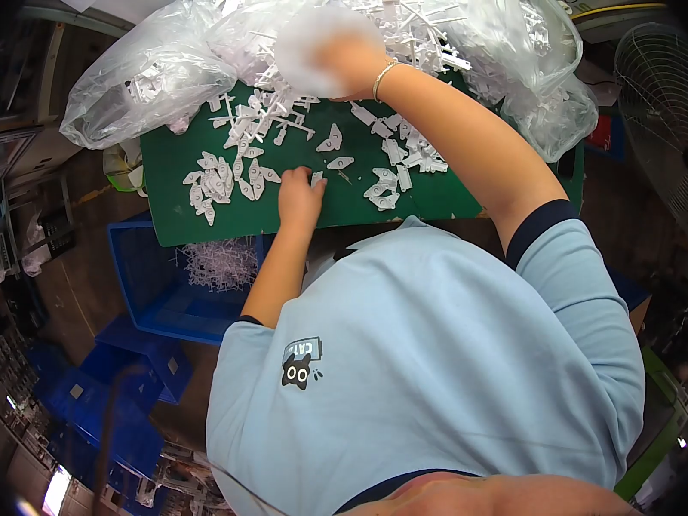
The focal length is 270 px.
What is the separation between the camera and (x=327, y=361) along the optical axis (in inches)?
8.46

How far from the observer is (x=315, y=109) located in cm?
45.7

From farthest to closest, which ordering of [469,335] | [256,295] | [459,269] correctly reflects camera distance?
1. [256,295]
2. [459,269]
3. [469,335]

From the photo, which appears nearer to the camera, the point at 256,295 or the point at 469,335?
the point at 469,335

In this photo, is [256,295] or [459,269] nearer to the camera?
[459,269]

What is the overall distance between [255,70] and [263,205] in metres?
0.283

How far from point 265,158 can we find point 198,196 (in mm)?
180

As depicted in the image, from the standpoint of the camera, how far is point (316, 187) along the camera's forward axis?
1.538 feet

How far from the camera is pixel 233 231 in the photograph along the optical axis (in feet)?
1.829

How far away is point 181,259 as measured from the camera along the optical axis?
4.563ft

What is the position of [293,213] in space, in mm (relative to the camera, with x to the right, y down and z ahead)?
(-85, -73, 429)

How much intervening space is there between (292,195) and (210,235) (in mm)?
258

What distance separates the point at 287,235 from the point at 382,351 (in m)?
0.279

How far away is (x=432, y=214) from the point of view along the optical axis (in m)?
0.554

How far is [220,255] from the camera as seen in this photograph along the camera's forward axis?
1042 millimetres

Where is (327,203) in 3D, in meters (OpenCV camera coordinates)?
(-0.036, -0.114, 0.550)

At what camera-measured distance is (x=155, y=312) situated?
109.9 cm

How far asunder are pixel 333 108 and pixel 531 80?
38.1 cm

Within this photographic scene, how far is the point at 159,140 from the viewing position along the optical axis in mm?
467

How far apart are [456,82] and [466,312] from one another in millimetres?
527

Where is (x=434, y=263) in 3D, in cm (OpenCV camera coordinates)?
(8.0, 0.5, 22.6)

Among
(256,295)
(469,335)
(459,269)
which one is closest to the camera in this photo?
(469,335)

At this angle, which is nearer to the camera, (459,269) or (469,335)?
(469,335)
